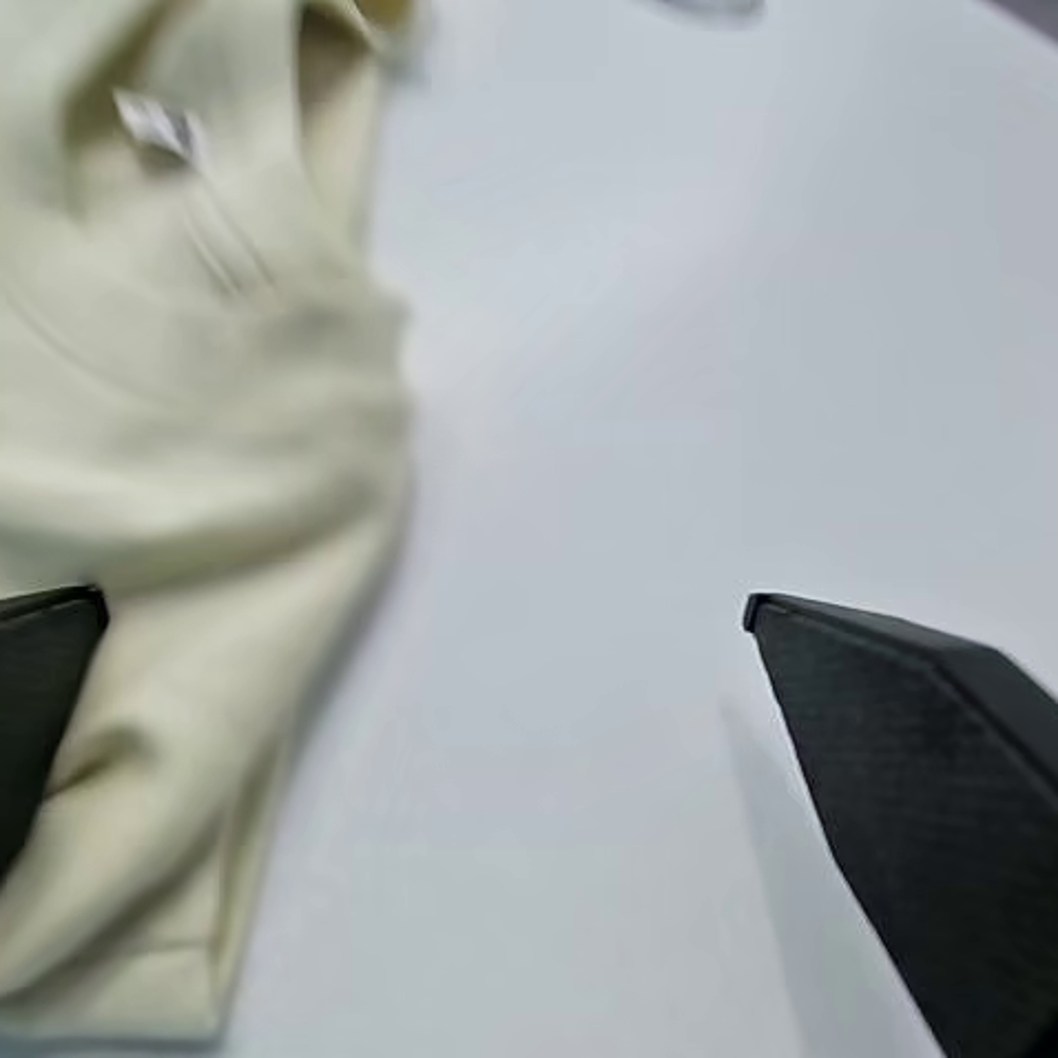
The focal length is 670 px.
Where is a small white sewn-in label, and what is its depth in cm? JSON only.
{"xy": [158, 127], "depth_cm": 12.8}
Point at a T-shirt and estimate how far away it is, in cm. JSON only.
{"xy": [60, 328], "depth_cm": 10.7}
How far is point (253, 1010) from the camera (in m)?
0.085
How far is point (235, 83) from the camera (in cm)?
14.1
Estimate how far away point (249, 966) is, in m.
0.084
